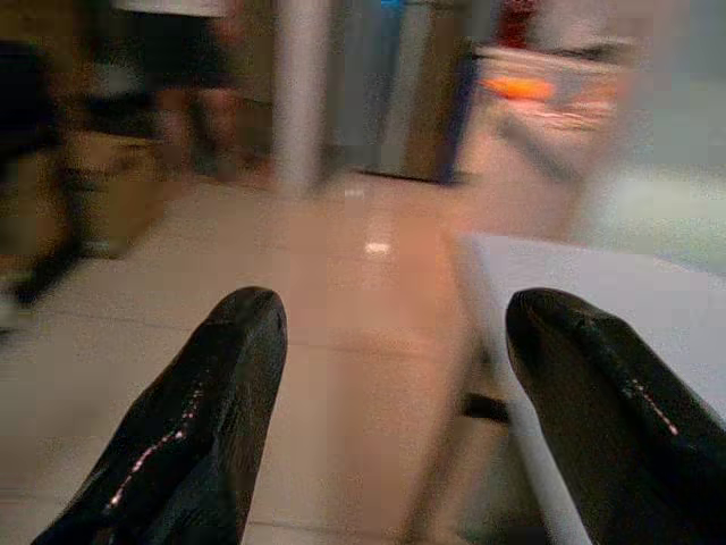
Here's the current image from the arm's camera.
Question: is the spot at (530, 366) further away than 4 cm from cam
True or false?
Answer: true

